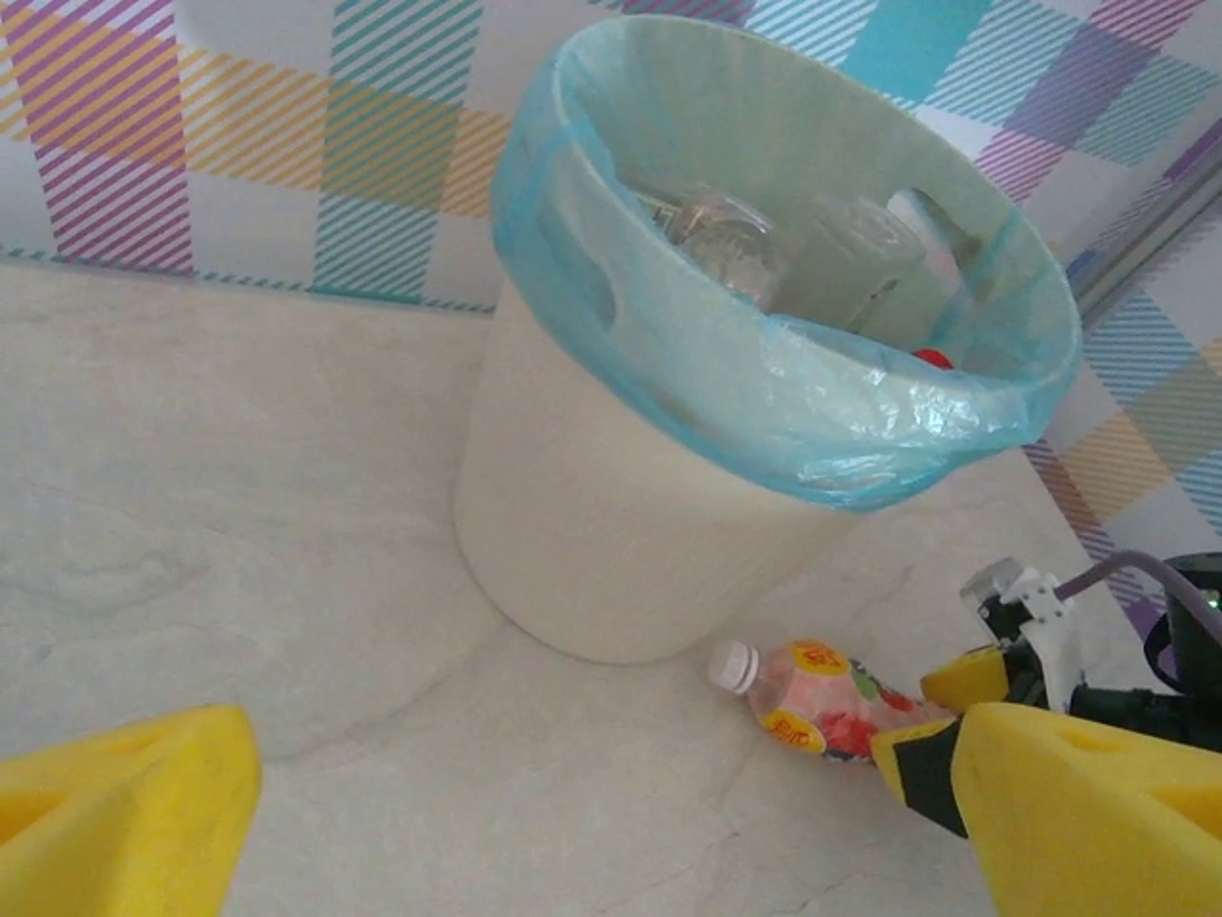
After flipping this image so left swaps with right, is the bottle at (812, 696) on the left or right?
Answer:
left
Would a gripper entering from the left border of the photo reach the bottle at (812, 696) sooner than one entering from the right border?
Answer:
no
